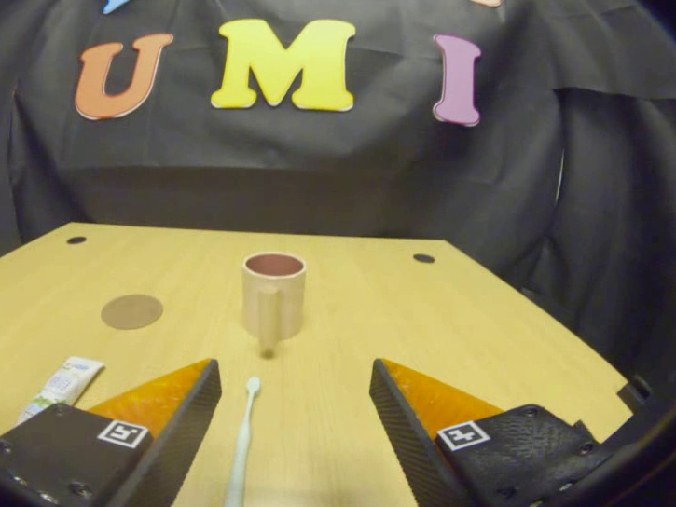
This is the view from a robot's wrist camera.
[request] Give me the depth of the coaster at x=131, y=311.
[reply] 334 mm
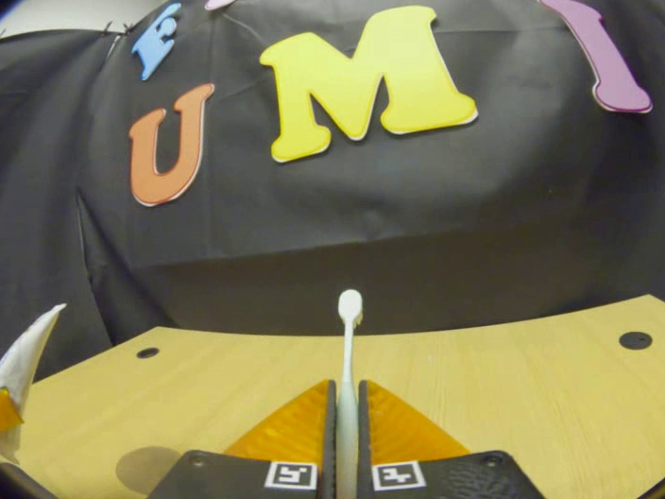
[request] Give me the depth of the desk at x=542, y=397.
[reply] 220 mm
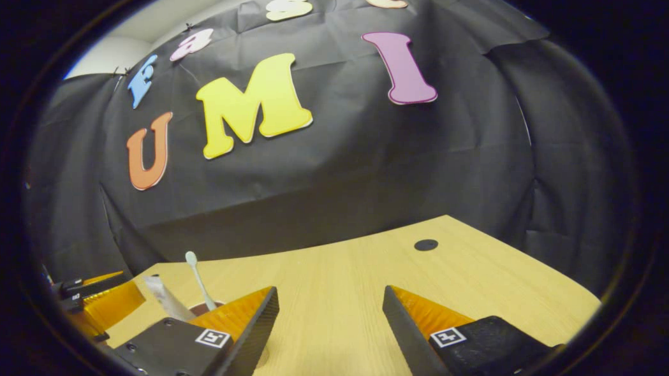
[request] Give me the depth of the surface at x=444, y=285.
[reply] 248 mm
